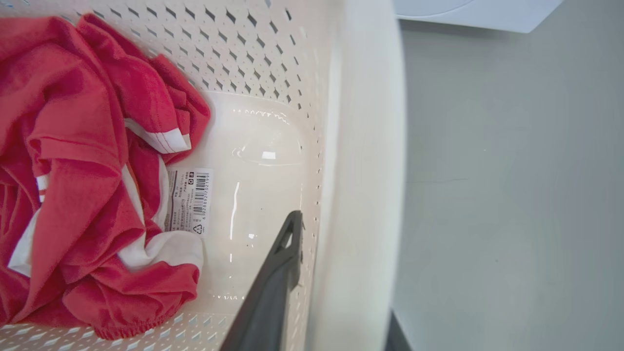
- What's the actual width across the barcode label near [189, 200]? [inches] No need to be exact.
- roughly 1 in
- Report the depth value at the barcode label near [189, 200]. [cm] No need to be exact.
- roughly 18 cm
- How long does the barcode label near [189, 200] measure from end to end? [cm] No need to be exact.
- roughly 5 cm
